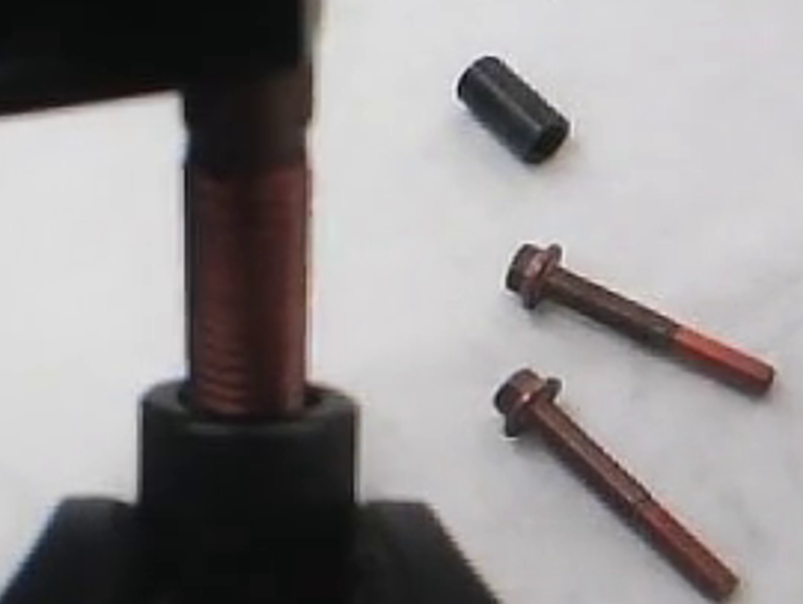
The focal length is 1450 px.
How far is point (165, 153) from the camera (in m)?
0.475
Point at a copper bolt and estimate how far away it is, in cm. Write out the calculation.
Position in the image: (524, 400)
Opposite edges: (509, 380), (705, 596)
Apparent size = √((705 − 509)² + (596 − 380)²) = 292 px
True size ≈ 7.0 cm
Distance from the camera = focal length × true size / apparent size = 1450 × 7.0 / 292 = 34.8 cm
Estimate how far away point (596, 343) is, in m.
0.403
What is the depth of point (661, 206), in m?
0.424
